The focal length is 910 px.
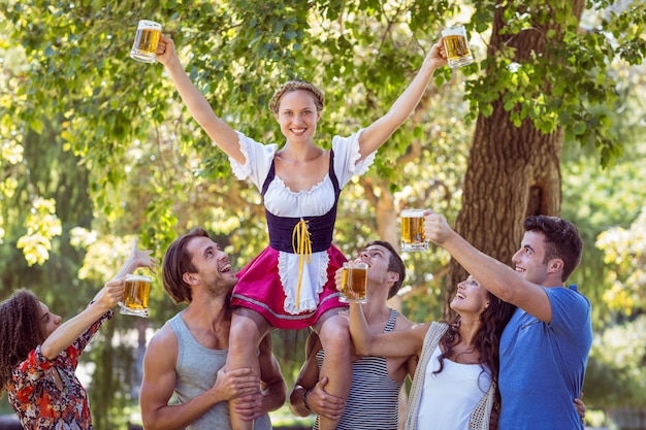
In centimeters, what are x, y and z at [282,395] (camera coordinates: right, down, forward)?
(-18, 79, 400)

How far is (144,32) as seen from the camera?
367 cm

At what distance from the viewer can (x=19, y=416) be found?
12.1 ft

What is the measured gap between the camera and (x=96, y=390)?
14273 mm

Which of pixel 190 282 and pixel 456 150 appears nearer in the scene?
pixel 190 282

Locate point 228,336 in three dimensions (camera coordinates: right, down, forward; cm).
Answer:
(-40, 52, 385)

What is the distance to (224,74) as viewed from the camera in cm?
589

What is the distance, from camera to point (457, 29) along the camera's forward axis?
12.1ft

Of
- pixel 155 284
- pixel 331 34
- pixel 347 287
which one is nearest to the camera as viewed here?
pixel 347 287

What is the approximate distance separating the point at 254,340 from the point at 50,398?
845 millimetres

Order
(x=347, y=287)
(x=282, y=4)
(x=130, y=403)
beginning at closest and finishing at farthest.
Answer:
1. (x=347, y=287)
2. (x=282, y=4)
3. (x=130, y=403)

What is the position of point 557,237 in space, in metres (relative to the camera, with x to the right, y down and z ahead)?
(0.93, 0.09, 3.60)

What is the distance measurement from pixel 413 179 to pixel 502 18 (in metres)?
5.28

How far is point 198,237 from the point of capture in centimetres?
390

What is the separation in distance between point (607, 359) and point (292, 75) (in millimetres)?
12140

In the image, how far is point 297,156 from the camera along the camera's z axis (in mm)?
3871

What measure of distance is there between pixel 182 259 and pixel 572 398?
1.67 meters

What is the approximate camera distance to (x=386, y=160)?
7211 mm

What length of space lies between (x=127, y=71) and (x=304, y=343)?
3301 mm

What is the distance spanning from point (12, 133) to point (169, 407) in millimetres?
5069

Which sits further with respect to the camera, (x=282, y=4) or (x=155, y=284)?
(x=155, y=284)

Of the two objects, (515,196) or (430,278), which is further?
(430,278)

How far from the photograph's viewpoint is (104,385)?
14336 mm
